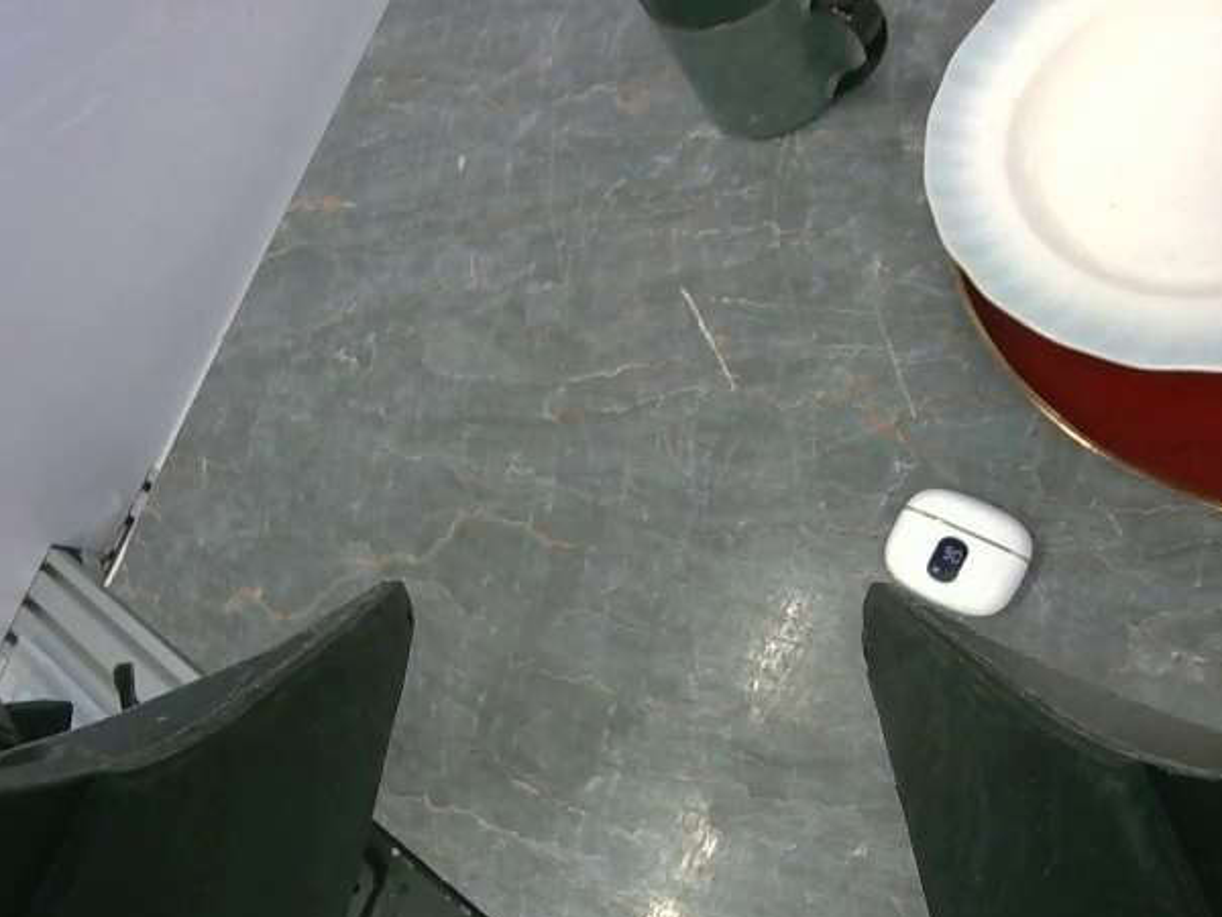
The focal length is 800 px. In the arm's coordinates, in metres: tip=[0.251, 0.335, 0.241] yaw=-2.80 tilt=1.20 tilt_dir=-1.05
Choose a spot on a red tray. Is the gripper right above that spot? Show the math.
Red tray: pixel (1216, 437)
Spot straight below the gripper: (861, 676)
Error right in the picture ≈ 0.145 m
Error up in the picture ≈ 0.084 m
Picture right, in the arm's axes = (cos(yaw), sin(yaw)) = (cos(-2.80), sin(-2.80)) = (-0.942, -0.335)
Picture up, in the arm's axes = (-sin(yaw), cos(yaw)) = (0.335, -0.942)
Move = error right * picture right + error up * picture up = 0.145 * (-0.942, -0.335) + 0.084 * (0.335, -0.942) = (-0.108, -0.128) m
Goal = tip + move = (0.251, 0.335) + (-0.108, -0.128) = (0.143, 0.207) m
Distance to move = sqrt((-0.108)^2 + (-0.128)^2) = 0.167 m
Lined up (within 0.02 m)? 0.167 >= 0.02, so no
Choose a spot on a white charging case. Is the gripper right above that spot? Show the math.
White charging case: pixel (956, 549)
Spot straight below the gripper: (861, 676)
Error right in the picture ≈ 0.046 m
Error up in the picture ≈ 0.046 m
Picture right, in the arm's axes = (cos(yaw), sin(yaw)) = (cos(-2.80), sin(-2.80)) = (-0.942, -0.335)
Picture up, in the arm's axes = (-sin(yaw), cos(yaw)) = (0.335, -0.942)
Move = error right * picture right + error up * picture up = 0.046 * (-0.942, -0.335) + 0.046 * (0.335, -0.942) = (-0.028, -0.059) m
Goal = tip + move = (0.251, 0.335) + (-0.028, -0.059) = (0.223, 0.276) m
Distance to move = sqrt((-0.028)^2 + (-0.059)^2) = 0.065 m
Lined up (within 0.02 m)? 0.065 >= 0.02, so no
